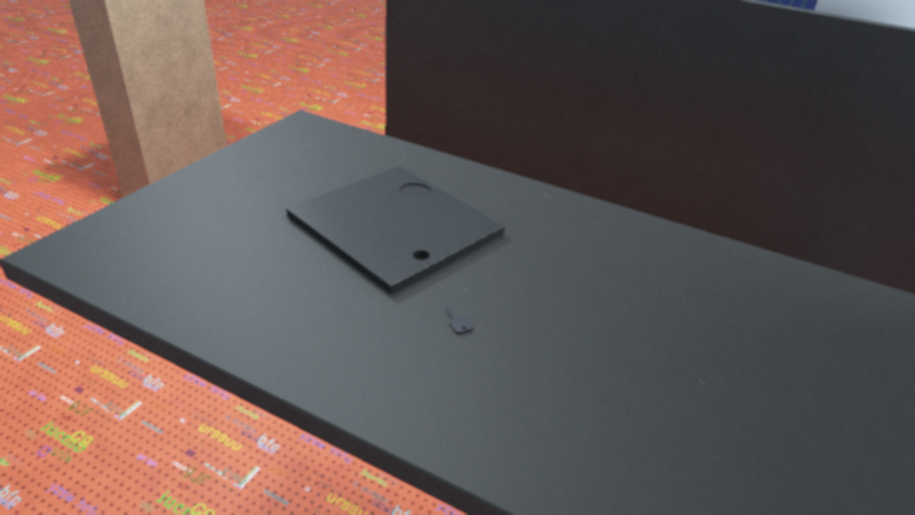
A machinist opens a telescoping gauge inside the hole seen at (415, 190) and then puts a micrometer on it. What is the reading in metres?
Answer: 0.044m
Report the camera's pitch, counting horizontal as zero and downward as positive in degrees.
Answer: 36°
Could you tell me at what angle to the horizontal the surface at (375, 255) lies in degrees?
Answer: 0°
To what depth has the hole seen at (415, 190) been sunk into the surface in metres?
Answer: 0.003m
